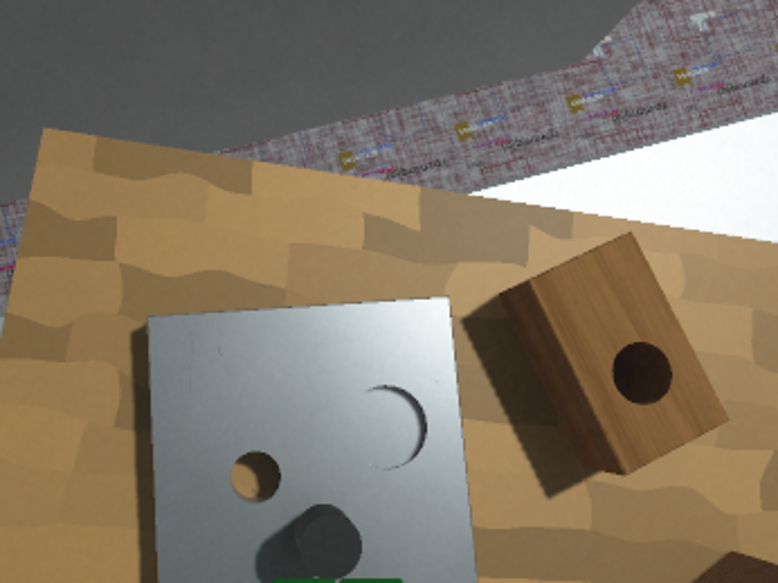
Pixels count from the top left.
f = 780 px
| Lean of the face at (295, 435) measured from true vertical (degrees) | 90 |
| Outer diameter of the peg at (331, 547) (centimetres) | 1.7 |
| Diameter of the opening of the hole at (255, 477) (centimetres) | 1.5 |
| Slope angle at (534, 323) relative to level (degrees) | 90 |
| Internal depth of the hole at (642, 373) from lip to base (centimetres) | 2.6 |
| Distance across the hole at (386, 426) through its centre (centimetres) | 2.5 |
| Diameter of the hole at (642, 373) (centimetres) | 1.9 |
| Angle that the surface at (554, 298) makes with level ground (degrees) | 1 |
